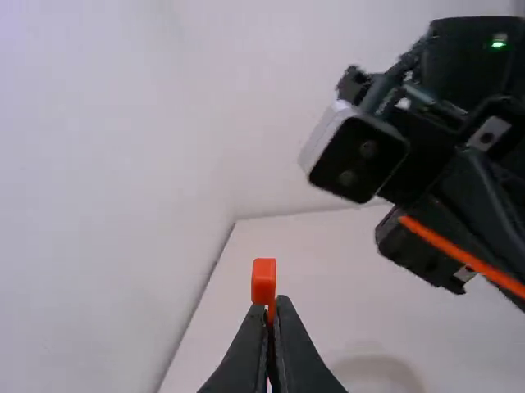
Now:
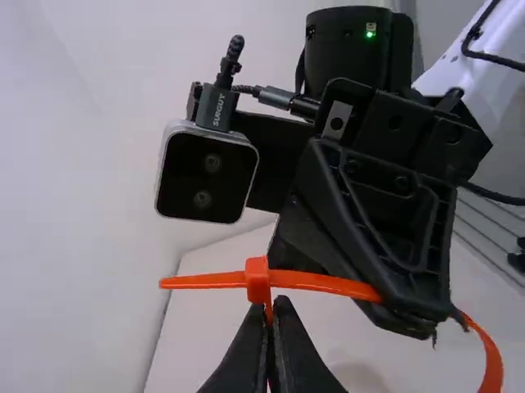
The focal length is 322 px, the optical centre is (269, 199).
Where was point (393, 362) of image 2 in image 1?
[428, 369]
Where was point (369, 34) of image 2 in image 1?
moved
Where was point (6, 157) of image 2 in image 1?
[118, 95]
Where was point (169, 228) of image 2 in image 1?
[230, 191]
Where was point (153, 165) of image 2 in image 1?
[230, 130]
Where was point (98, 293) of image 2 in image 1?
[164, 233]
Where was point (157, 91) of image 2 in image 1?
[250, 59]
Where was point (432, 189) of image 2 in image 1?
moved
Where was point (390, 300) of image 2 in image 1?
out of view
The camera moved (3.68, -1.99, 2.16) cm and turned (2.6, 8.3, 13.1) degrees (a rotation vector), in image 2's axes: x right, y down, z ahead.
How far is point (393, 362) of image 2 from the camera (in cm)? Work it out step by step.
In image 1: (428, 369)
Lens distortion: small
With the camera's turn undone = (428, 369) rotated by (-2.6, -8.3, -13.1) degrees = (410, 342)
Disparity in y = 342 - 362 = -20 px
Pixels from centre = 342 - 199 = 143 px
Depth = (focal length · move down - pixels from centre · move ahead) / disparity = (322 · (-1.99) - 143 · 2.16) / (-20) = (-640.78 - 308.88) / (-20) = -949.66 / (-20) = 47.5 cm
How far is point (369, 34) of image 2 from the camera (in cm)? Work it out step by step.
In image 1: it moved, so can't triangulate
Depth by eye ≈ 20.1 cm
